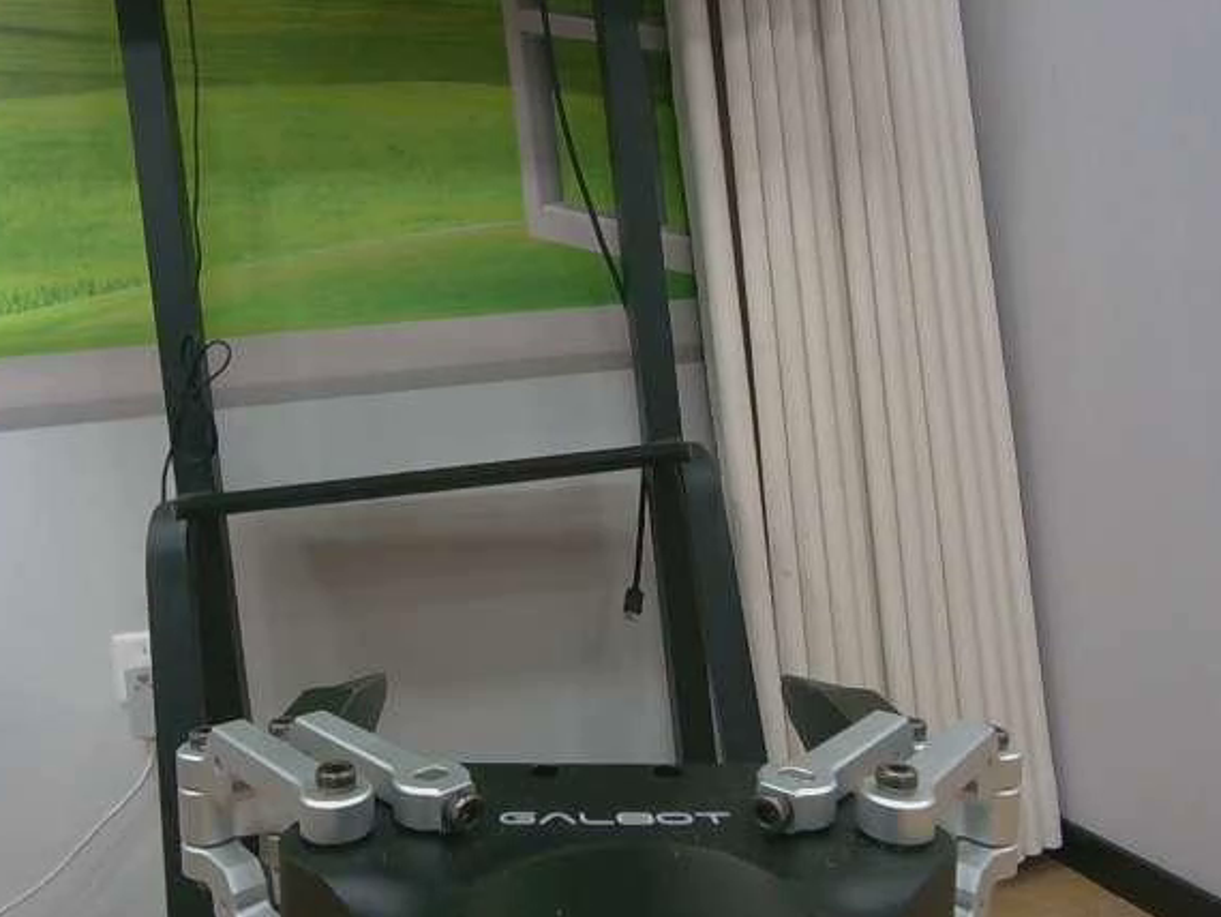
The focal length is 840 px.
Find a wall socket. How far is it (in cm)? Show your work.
Pixel: (133, 675)
Edge pixels: (129, 632), (135, 735)
Size in the image = √((135 - 129)² + (735 - 632)²) = 103 px
Real size ≈ 12.2 cm
Distance from the camera = focal length × real size / size in the image = 840 × 12.2 / 103 = 99.5 cm
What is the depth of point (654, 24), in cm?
108.5
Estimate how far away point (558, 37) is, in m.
1.073
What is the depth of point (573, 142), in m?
1.074
